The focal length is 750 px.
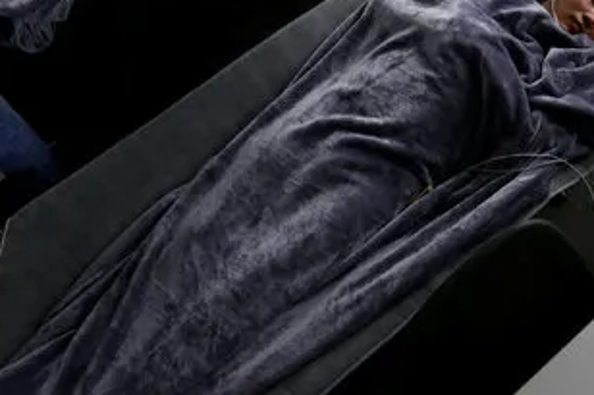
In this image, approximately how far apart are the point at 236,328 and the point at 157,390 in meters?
0.18

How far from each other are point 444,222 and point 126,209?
704 millimetres

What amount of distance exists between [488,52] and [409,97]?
196mm

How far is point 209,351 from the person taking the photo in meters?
1.45

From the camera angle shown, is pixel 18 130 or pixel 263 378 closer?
pixel 263 378

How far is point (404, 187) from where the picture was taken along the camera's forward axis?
1619 mm

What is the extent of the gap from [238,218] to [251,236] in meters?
0.05

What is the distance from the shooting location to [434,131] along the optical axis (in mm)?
1628

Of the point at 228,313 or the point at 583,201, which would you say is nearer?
the point at 228,313

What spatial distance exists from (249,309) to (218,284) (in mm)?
78

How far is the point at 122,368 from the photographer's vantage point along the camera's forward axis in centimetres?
142

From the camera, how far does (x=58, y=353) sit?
1519 mm

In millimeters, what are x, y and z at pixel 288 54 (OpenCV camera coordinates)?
(-19, -352, 1862)

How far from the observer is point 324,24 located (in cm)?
191

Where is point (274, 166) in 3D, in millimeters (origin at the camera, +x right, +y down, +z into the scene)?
(-45, -65, 1599)

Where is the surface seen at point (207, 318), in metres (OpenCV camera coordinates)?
(-0.17, 0.23, 1.45)

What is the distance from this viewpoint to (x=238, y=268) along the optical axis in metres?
1.49

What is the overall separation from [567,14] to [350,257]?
0.84m

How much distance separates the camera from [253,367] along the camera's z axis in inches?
57.7

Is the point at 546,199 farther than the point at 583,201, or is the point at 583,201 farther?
the point at 583,201

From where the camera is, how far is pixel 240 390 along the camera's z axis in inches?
57.1
